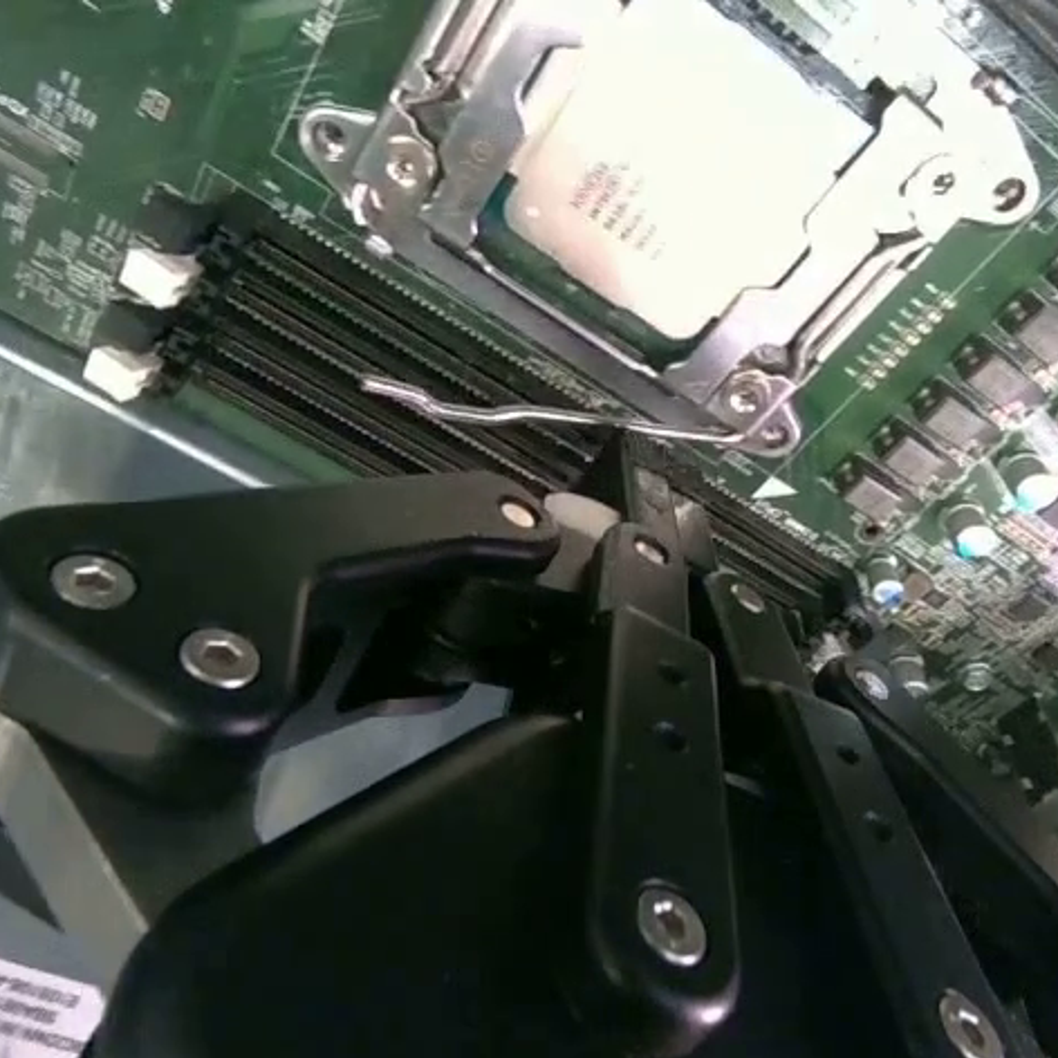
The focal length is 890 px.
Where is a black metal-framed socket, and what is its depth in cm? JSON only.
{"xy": [821, 294], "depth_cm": 15.0}
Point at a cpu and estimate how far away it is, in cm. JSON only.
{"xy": [702, 153], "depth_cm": 13.6}
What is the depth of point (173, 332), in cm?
15.0
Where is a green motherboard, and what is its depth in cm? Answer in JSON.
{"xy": [72, 135], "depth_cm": 14.5}
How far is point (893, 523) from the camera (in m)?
0.185
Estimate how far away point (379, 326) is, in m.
0.161
